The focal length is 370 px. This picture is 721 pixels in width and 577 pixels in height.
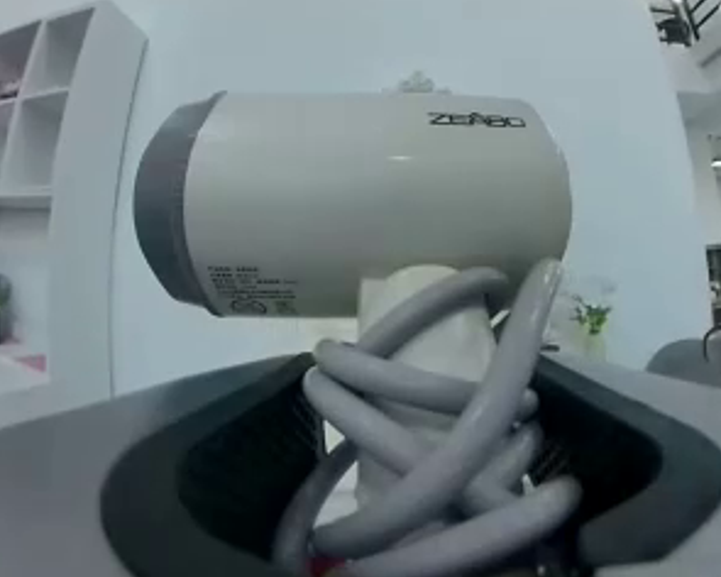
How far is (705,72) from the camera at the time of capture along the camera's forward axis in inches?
83.39

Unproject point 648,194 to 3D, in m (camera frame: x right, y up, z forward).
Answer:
(0.855, 0.234, 0.873)

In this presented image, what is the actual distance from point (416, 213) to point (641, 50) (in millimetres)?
1401

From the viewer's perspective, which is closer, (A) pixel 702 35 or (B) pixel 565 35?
(B) pixel 565 35

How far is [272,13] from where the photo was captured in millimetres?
998

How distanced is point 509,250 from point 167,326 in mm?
1210

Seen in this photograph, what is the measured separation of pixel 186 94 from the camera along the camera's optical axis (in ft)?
3.508

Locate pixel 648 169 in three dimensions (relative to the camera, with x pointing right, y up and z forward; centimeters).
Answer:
(87.0, 31.2, 86.8)

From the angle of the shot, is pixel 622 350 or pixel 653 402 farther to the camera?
pixel 622 350

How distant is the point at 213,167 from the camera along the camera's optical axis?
10.0cm

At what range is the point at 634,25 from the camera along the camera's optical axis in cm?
83.1

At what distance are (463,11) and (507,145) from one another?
1175 mm

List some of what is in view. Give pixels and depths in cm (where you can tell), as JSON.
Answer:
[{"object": "hair dryer", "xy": [355, 206], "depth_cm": 9.8}, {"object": "coiled cord", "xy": [436, 443]}]

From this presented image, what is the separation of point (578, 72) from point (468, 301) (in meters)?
1.188

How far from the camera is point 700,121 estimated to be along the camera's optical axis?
9.081ft

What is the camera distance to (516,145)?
9.3 centimetres

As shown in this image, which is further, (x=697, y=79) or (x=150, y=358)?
(x=697, y=79)

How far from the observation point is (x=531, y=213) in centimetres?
9.5
